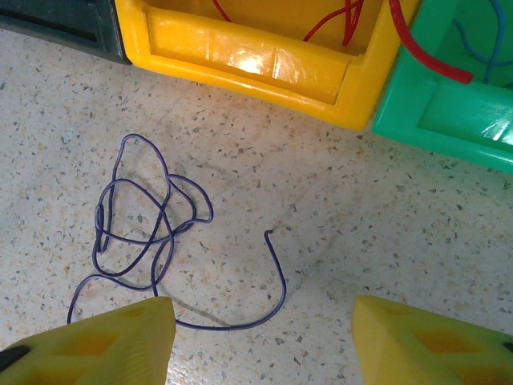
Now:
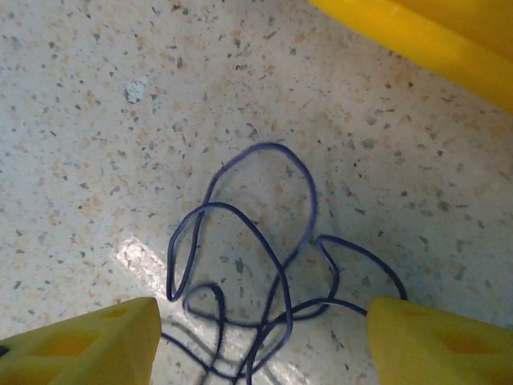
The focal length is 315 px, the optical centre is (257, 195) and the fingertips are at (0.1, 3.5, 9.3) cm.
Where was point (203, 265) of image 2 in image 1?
[118, 225]
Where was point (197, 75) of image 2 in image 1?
[101, 119]
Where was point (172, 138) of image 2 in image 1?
[91, 156]
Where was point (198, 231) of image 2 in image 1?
[112, 204]
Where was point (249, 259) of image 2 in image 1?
[145, 212]
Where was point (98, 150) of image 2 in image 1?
[48, 175]
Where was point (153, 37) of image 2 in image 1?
[74, 105]
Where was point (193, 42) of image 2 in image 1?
[97, 102]
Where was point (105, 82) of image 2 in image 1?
[49, 135]
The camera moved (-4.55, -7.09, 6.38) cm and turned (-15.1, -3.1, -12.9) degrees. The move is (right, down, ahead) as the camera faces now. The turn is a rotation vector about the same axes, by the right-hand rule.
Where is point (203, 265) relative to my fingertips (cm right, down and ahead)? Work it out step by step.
Match in image 1: (118, 225)
Lens distortion: small
With the camera's turn undone = (118, 225) rotated by (15.1, 3.1, 12.9) degrees = (141, 112)
Parallax in y = 112 - 265 = -153 px
Pixels from centre = 112 - 195 = -83 px
Depth = (focal length × move down - pixels from centre × move ahead) / parallax = (315 × (-7.09) - (-83) × 6.38) / (-153) = (-2233.35 - (-529.54)) / (-153) = -1703.81 / (-153) = 11.1 cm
Right of the camera = (x - centre x) × depth / focal length = (203 - 257) × 11.1 / 315 = -1.9 cm
Down from the camera = (y - centre y) × depth / focal length = (265 - 195) × 11.1 / 315 = 2.5 cm
Offset = (right, down, depth) - fingertips = (-1.9, 2.5, 11.1) - (0.1, 3.5, 9.3) = (-2.0, -1.0, 1.8) cm
Between the fingers? no
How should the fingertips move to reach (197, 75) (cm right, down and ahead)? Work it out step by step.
Match in image 1: (101, 119)
Lens distortion: small
With the camera's turn undone = (101, 119) rotated by (15.1, 3.1, 12.9) degrees = (137, -9)
Parallax in y = -9 - 75 = -84 px
Pixels from centre = -9 - 195 = -204 px
Depth = (focal length × move down - pixels from centre × move ahead) / parallax = (315 × (-7.09) - (-204) × 6.38) / (-84) = (-2233.35 - (-1301.52)) / (-84) = -931.83 / (-84) = 11.1 cm
Right of the camera = (x - centre x) × depth / focal length = (197 - 257) × 11.1 / 315 = -2.1 cm
Down from the camera = (y - centre y) × depth / focal length = (75 - 195) × 11.1 / 315 = -4.2 cm
Offset = (right, down, depth) - fingertips = (-2.1, -4.2, 11.1) - (0.1, 3.5, 9.3) = (-2.2, -7.7, 1.8) cm
Between the fingers? no
